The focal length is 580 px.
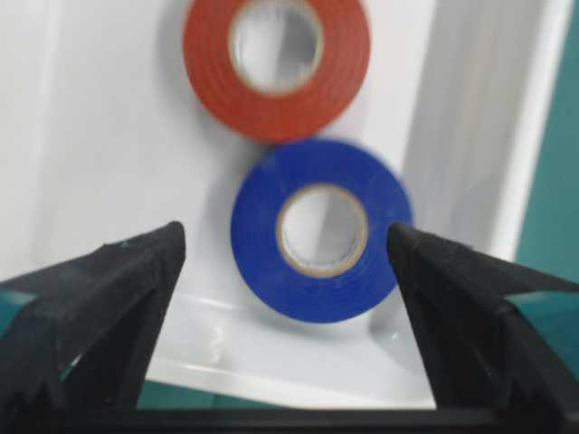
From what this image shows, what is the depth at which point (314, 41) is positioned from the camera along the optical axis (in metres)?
0.233

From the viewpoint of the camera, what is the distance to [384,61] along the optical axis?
0.244 m

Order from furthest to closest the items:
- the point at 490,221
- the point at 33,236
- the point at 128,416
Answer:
the point at 33,236 > the point at 490,221 > the point at 128,416

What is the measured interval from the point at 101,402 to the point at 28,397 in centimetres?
3.7

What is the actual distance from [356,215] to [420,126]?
0.047 metres

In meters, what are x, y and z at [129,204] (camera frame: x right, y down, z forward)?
(-0.067, -0.003, 0.254)

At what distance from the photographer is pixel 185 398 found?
26.0 centimetres

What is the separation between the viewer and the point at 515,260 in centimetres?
25.0

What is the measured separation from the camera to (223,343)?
23.7cm

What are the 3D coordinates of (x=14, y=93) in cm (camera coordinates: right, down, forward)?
(-11.1, -5.0, 23.9)

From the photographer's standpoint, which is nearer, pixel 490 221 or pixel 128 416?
pixel 128 416

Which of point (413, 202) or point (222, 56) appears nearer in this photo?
point (222, 56)

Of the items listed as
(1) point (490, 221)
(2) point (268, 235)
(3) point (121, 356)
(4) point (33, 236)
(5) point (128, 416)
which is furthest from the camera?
(4) point (33, 236)

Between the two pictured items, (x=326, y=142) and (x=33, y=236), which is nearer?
(x=326, y=142)

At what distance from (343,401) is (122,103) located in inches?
6.06

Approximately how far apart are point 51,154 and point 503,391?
214 mm

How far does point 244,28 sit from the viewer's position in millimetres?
233

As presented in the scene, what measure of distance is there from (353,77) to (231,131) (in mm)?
58

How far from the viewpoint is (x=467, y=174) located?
9.04 inches

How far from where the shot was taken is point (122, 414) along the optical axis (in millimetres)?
83

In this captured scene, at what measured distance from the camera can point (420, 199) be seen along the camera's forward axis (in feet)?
0.816

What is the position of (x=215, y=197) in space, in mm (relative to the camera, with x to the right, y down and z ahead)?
(-29, -7, 253)
